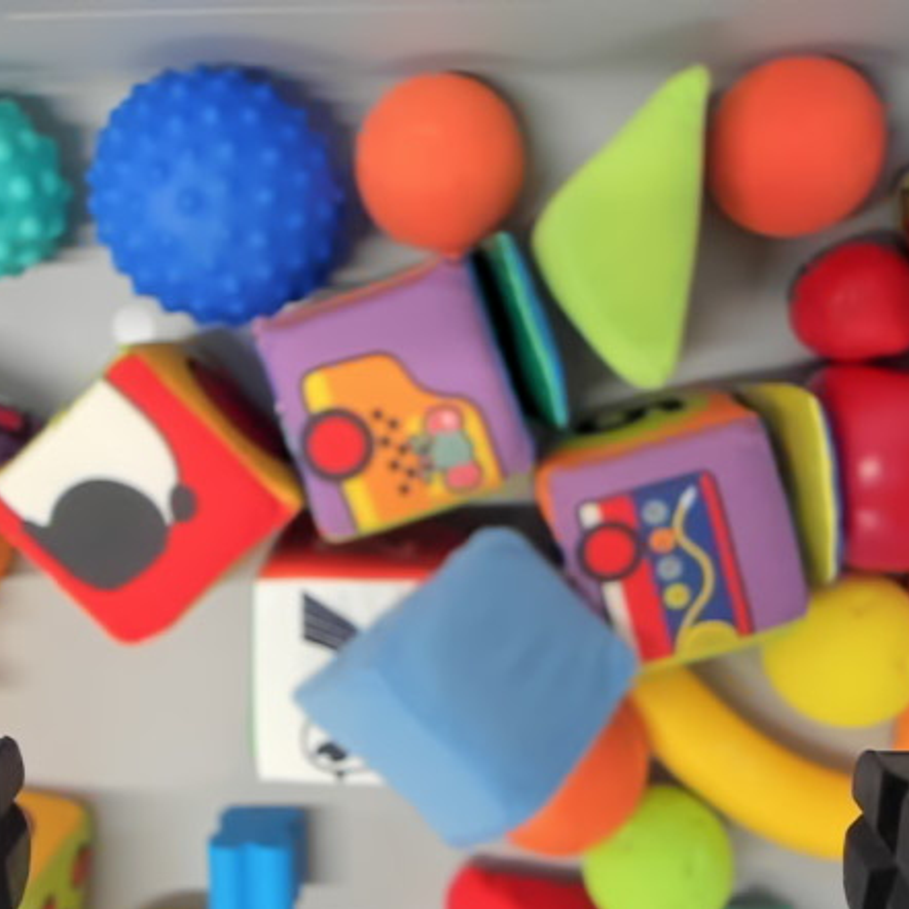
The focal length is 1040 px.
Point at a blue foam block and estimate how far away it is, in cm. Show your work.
Position in the image: (480, 689)
Endpoints: (386, 779), (577, 598)
Apparent size = sqrt((577 - 386)^2 + (779 - 598)^2) = 263 px
True size ≈ 8.9 cm
Distance = focal length * true size / apparent size = 1040 * 8.9 / 263 = 35.2 cm
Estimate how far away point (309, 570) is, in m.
0.368
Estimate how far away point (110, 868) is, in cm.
47.8
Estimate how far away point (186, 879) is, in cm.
47.9
